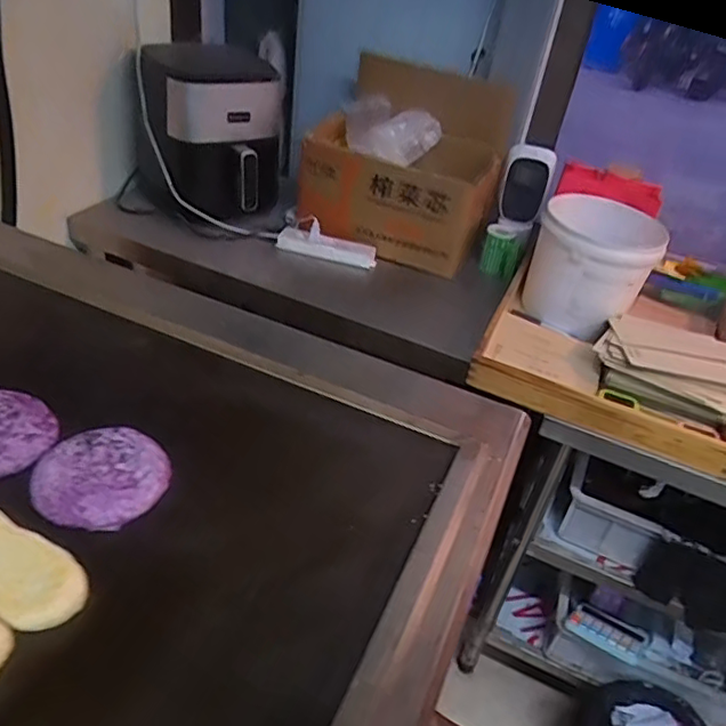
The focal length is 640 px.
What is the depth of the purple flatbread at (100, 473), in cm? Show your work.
Edge pixels: (30, 478), (171, 478)
True size ≈ 13.2 cm
Size in pixels = 171 - 30 = 141 px
Depth = focal length × true size / size in pixels = 640 × 13.2 / 141 = 59.9 cm
